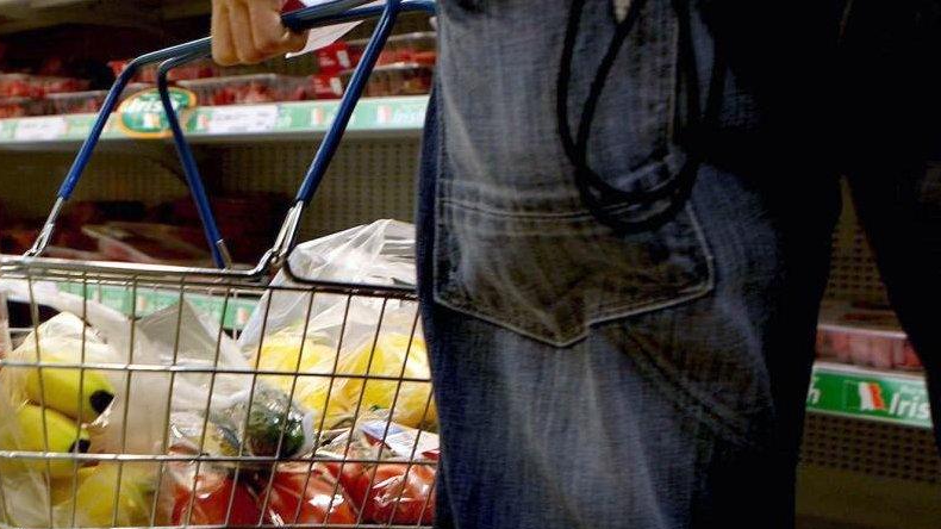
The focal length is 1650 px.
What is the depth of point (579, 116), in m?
0.793
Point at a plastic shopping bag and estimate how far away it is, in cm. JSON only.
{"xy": [347, 330], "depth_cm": 124.9}
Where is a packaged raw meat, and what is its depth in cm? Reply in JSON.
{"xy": [249, 89], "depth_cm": 203.7}
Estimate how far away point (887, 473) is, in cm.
175.2
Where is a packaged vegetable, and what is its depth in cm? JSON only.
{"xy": [209, 506], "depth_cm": 105.0}
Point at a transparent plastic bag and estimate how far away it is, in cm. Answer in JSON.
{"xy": [203, 392], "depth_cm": 107.4}
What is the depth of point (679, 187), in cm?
78.4
